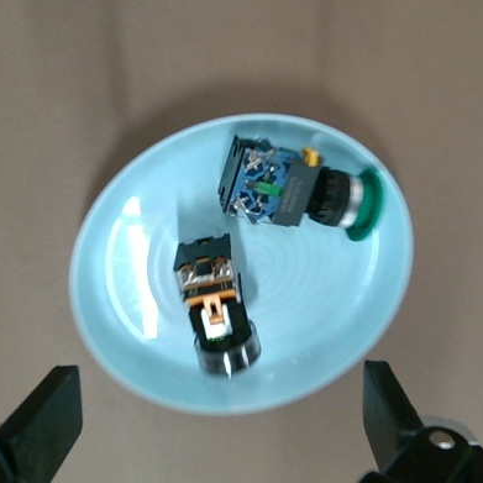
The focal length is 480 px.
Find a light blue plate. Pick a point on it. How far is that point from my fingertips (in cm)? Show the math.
Where the fingertips would meet: at (224, 372), depth ≈ 16.4 cm
Light blue plate: at (323, 292), depth ≈ 29.6 cm
Ahead = object depth − fingertip depth = 29.6 − 16.4 = 13.2 cm
Right of the fingertips ≈ 5.2 cm
Down from the fingertips ≈ 0.0 cm
Distance = √(ahead² + right² + down²) = √(13.2² + 5.2² + 0.0²) = 14.2 cm
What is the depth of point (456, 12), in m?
0.244
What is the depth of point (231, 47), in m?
0.229
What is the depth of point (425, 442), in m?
0.103
